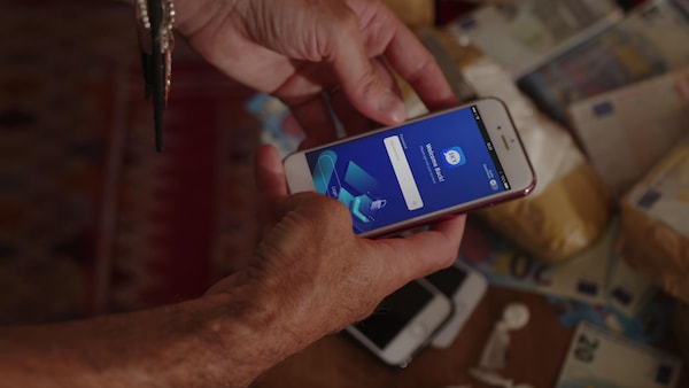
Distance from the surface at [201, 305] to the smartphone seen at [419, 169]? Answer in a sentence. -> The distance is about 0.163m.
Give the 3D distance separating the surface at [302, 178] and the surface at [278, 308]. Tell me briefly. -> Best guess: 0.118m.
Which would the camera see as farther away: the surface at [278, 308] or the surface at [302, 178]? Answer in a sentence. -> The surface at [302, 178] lies farther out.
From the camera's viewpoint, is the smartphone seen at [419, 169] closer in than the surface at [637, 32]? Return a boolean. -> True
